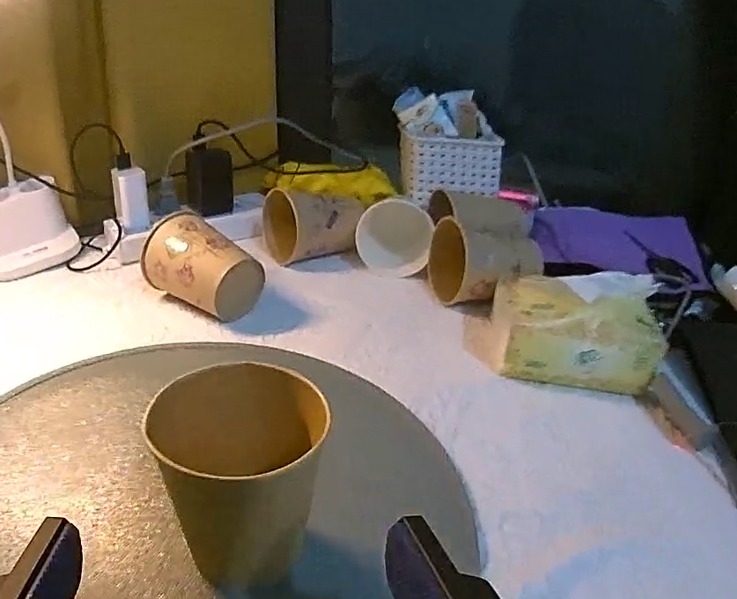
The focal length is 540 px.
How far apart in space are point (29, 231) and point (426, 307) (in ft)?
1.343

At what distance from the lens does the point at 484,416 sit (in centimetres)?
33.7

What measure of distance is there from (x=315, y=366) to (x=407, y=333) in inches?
3.46

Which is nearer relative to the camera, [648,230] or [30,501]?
[30,501]

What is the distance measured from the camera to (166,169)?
53.6cm

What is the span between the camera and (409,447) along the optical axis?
0.989 ft

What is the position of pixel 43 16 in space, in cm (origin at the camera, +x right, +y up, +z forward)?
(-29.1, 29.5, 41.3)

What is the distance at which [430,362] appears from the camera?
1.270 feet

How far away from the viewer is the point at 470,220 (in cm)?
49.6

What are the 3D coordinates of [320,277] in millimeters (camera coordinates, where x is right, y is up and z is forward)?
(-43, 20, 497)

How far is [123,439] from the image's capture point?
0.283m

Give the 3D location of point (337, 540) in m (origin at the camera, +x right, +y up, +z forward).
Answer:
(-0.011, -0.112, 0.239)

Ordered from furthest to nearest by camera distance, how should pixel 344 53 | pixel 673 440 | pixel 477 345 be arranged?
1. pixel 344 53
2. pixel 477 345
3. pixel 673 440

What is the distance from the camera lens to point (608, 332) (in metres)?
0.351

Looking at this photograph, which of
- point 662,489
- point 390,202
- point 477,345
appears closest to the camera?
point 662,489

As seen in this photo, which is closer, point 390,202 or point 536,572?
point 536,572

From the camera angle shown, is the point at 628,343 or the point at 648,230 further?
the point at 648,230

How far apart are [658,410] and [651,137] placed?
32.05 inches

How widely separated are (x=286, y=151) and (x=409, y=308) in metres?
0.275

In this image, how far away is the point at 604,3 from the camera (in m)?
0.779

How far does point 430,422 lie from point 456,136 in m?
0.345

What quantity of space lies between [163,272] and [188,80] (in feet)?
0.786

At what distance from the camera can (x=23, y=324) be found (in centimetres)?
38.7
